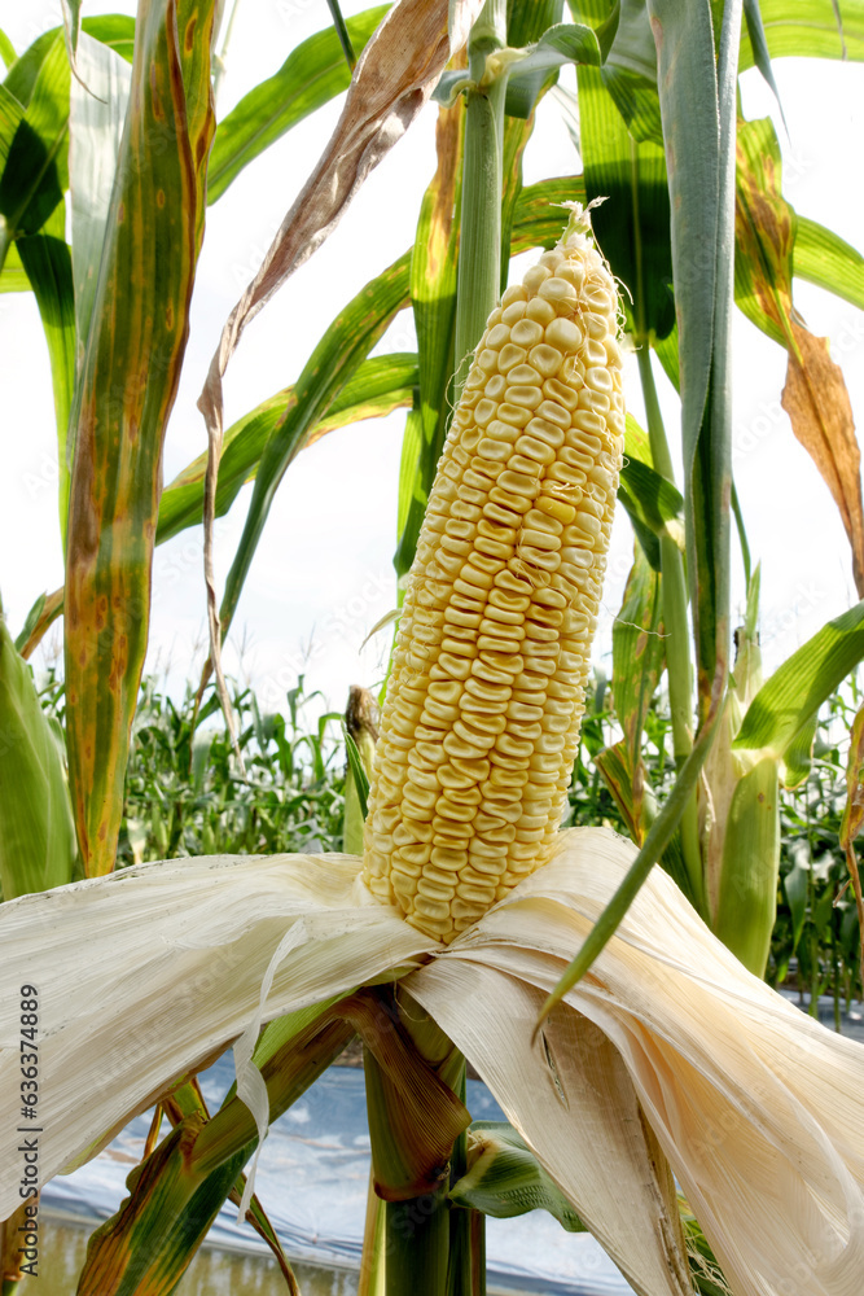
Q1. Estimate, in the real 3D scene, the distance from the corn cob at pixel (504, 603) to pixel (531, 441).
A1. 0.040 metres

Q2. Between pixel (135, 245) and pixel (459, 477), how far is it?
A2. 0.111 metres

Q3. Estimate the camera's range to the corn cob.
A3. 0.238 metres

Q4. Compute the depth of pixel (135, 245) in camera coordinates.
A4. 0.264 metres

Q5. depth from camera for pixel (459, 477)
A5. 0.245 metres

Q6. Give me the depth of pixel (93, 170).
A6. 0.293 metres

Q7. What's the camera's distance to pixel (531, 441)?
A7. 0.236 metres

